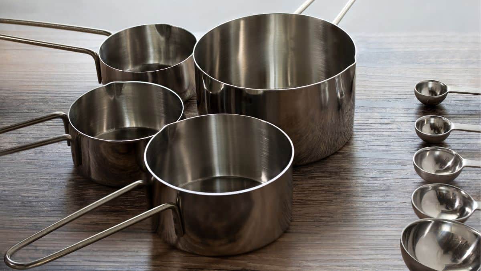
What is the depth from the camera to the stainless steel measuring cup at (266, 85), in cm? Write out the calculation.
Opposite edges: (307, 0), (307, 163)
Actual size across the line of sight: about 9.2 cm
Size in the image = 163 - 0 = 163 px
Focal length: about 1300 px
Depth = focal length * actual size / size in the image = 1300 * 9.2 / 163 = 73.4 cm
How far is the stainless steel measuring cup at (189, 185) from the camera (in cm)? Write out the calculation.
Opposite edges: (9, 249), (287, 229)
Actual size across the line of sight: about 13.4 cm
Size in the image = sqrt((287 - 9)^2 + (249 - 229)^2) = 279 px
Depth = focal length * actual size / size in the image = 1300 * 13.4 / 279 = 62.4 cm
